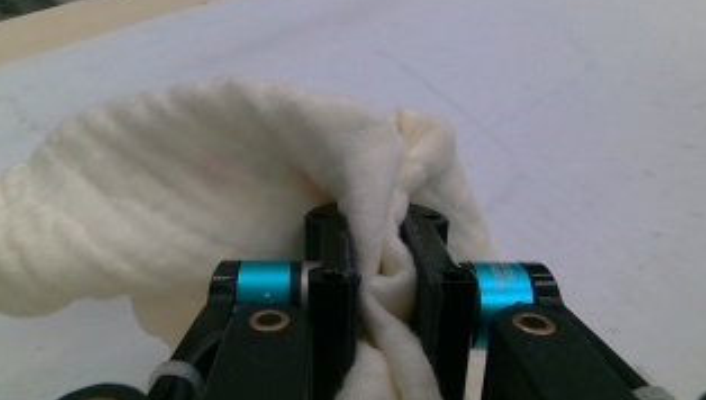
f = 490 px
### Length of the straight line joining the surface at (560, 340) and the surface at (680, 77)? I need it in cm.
36.7 cm.

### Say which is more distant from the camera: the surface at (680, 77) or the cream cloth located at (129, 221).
The surface at (680, 77).

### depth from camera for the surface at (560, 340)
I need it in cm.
6.6 cm.

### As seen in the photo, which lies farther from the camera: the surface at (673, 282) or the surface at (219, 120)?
The surface at (673, 282).

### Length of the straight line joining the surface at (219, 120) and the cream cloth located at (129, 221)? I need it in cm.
3.6 cm.

